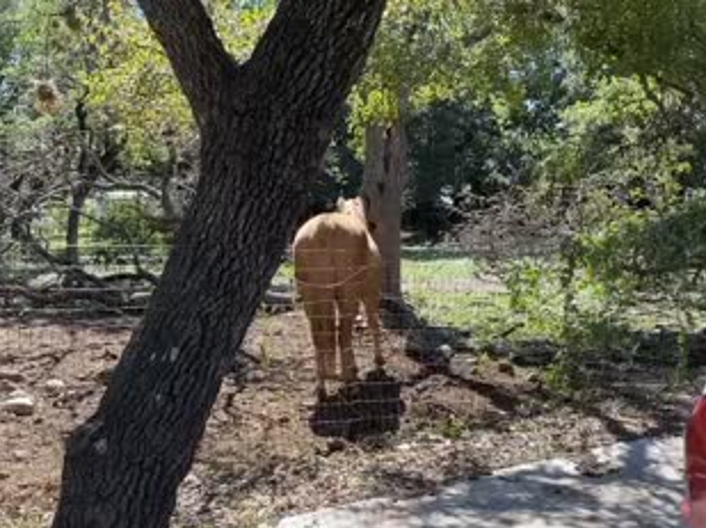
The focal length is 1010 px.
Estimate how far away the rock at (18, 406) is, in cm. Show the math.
Edges: (0, 405), (36, 405)
True span: about 26.4 cm
Apparent span = 36 - 0 = 36 px
Depth = focal length * true span / apparent span = 1010 * 26.4 / 36 = 740.7 cm
